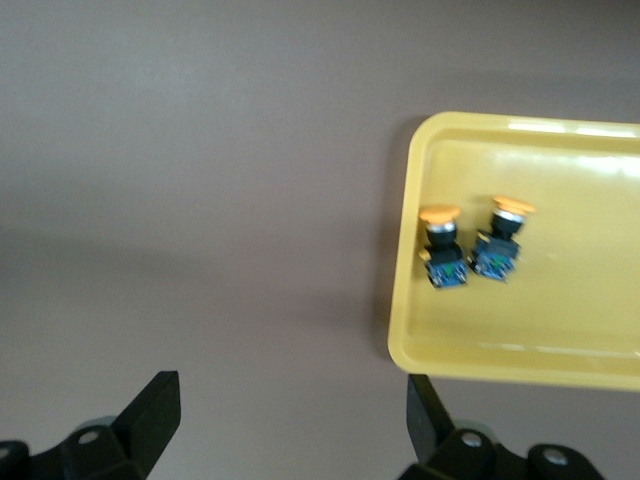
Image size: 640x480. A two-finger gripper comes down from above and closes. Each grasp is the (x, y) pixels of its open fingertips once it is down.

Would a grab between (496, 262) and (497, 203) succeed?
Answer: No

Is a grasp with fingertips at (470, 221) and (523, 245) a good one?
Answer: Yes

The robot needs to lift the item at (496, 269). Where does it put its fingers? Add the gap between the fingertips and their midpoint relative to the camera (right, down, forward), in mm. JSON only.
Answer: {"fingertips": [[468, 230], [520, 242]], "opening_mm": 56, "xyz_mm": [175, -5, 393]}

